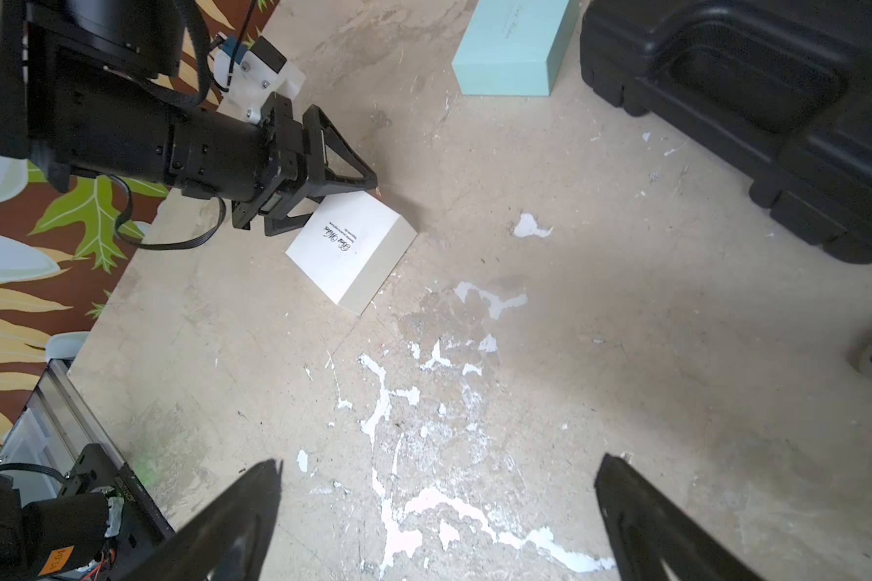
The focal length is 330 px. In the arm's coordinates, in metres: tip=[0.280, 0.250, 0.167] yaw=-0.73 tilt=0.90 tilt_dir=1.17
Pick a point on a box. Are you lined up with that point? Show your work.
Box: pixel (514, 43)
Spot straight below the gripper: (521, 453)
Gap right in the image ≈ 0.027 m (measured parallel to the ground, though from here the point appears left of the landing spot)
Gap up in the image ≈ 0.314 m
Image right, in the arm's axes = (cos(yaw), sin(yaw)) = (cos(-0.73), sin(-0.73)) = (0.745, -0.667)
Image up, in the arm's axes = (-sin(yaw), cos(yaw)) = (0.667, 0.745)
Move = gap right × image right + gap up × image up = 0.027 × (0.745, -0.667) + 0.314 × (0.667, 0.745) = (0.230, 0.216) m
New position = tip + move = (0.280, 0.250) + (0.230, 0.216) = (0.510, 0.466) m
Length of the move = √(0.230² + 0.216²) = 0.316 m
Lined up (within 0.02 m)? 0.316 ≥ 0.02, so no
